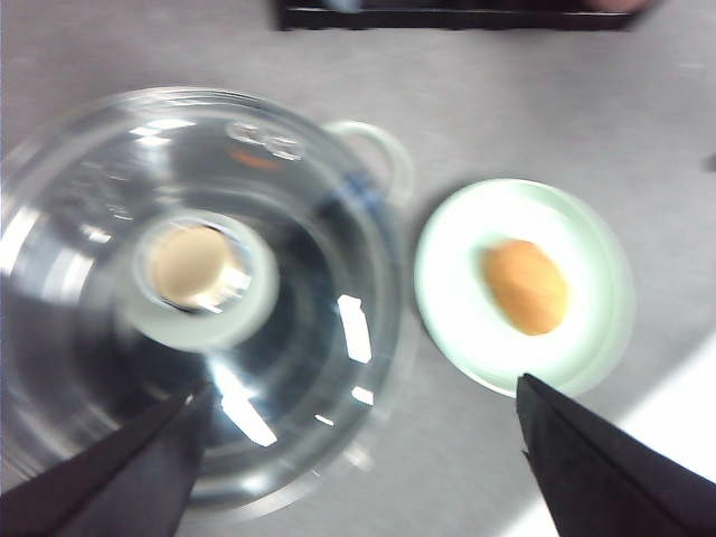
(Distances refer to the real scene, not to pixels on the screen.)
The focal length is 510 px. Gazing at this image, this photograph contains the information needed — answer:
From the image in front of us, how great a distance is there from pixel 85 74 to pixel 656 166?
1.895 feet

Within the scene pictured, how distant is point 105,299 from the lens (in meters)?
0.36

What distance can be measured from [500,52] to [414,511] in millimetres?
467

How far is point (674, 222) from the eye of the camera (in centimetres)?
55.1

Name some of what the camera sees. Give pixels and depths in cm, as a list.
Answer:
- lid (314,337): 40.2 cm

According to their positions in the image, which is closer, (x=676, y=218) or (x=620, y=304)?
(x=620, y=304)

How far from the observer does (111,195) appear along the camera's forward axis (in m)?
0.33

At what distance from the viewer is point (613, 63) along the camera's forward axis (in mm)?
586

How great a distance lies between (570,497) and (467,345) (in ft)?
1.20

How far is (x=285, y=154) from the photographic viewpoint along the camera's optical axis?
31.7cm

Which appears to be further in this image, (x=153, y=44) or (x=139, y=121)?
(x=153, y=44)

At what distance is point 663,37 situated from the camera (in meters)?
0.61

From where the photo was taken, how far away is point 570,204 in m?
0.50

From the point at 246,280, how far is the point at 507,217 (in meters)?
0.32

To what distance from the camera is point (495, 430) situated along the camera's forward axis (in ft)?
1.48

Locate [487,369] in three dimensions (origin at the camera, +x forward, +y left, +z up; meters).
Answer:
(0.457, -0.103, -0.092)

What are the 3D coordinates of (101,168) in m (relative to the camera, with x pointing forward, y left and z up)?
(0.309, 0.164, 0.060)
